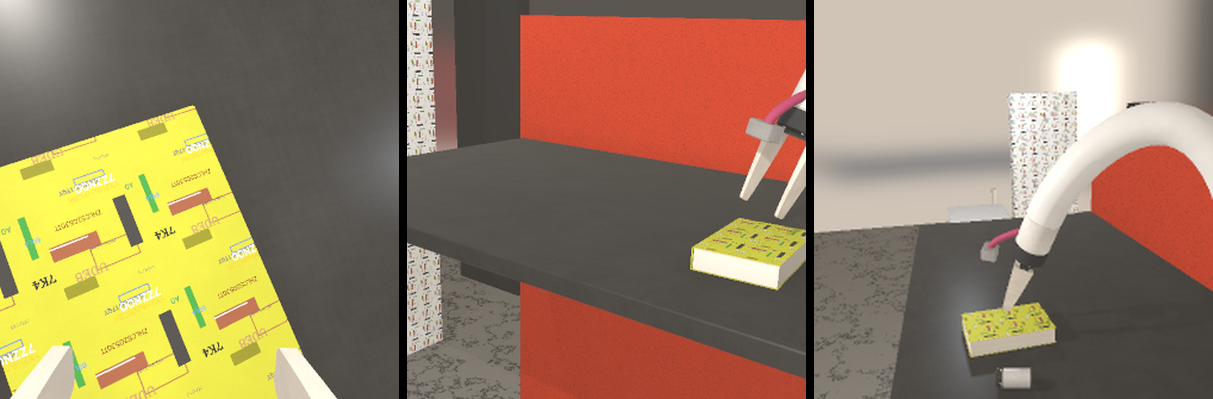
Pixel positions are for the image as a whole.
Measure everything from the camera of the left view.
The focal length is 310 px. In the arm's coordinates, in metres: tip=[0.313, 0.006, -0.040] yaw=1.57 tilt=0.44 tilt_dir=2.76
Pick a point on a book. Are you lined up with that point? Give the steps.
Book: at (135, 308)
Spot straight below the gripper: (156, 331)
Offset right in the picture ≈ -0.010 m
Offset up in the picture ≈ 0.011 m
Picture right, in the arm's axes = (cos(yaw), sin(yaw)) = (cos(1.57), sin(1.57)) = (0.001, 1.000)
Picture up, in the arm's axes = (-sin(yaw), cos(yaw)) = (-1.000, 0.001)
Move = offset right × picture right + offset up × picture up = -0.010 × (0.001, 1.000) + 0.011 × (-1.000, 0.001) = (-0.011, -0.010) m
Target = tip + move = (0.313, 0.006) + (-0.011, -0.010) = (0.302, -0.004) m
Distance to move = √((-0.011)² + (-0.010)²) = 0.015 m
Lined up (within 0.02 m)? 0.015 < 0.02, so yes
